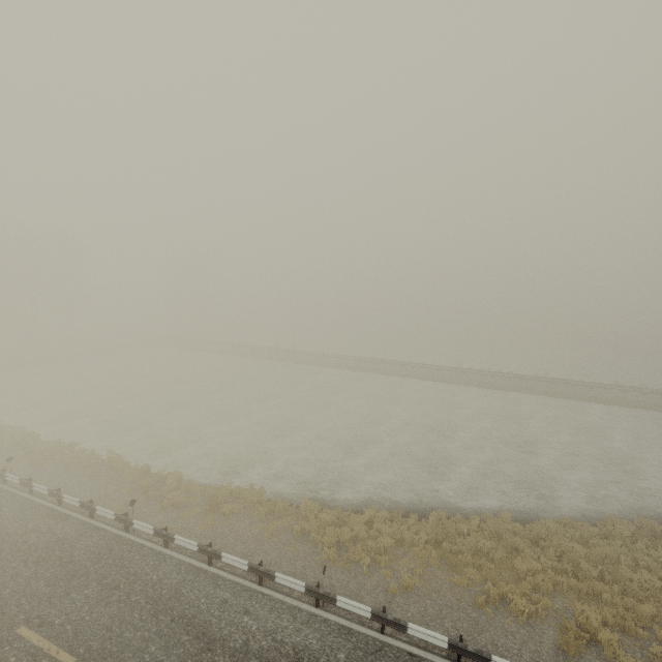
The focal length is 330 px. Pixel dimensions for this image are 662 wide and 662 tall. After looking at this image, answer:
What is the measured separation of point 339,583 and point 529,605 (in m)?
5.80

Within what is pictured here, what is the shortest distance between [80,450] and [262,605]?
49.1ft

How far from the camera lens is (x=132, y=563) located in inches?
446

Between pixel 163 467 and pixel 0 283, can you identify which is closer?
pixel 163 467

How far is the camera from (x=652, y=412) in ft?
94.4

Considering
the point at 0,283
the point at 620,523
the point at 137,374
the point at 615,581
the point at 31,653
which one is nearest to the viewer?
the point at 31,653

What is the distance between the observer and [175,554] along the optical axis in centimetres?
1178

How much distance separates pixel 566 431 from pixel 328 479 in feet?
62.2

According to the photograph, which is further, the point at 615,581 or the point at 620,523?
the point at 620,523

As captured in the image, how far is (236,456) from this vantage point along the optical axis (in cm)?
2000

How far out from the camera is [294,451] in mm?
20844

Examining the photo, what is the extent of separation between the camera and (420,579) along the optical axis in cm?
1123

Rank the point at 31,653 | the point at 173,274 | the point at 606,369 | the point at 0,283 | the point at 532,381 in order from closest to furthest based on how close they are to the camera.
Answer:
the point at 31,653 < the point at 532,381 < the point at 0,283 < the point at 606,369 < the point at 173,274

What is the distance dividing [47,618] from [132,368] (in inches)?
1346

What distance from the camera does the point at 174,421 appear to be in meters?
24.9

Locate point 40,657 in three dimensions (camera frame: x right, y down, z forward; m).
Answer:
(-7.33, 8.25, 8.37)

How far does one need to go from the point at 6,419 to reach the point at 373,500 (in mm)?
27534

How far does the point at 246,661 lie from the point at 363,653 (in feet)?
9.92

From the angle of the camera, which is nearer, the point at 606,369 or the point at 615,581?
the point at 615,581

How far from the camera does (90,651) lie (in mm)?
8539

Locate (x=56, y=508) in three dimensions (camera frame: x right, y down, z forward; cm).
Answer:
(-1163, 751, 1402)

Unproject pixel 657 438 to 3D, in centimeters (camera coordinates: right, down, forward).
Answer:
(2345, 769, 2378)
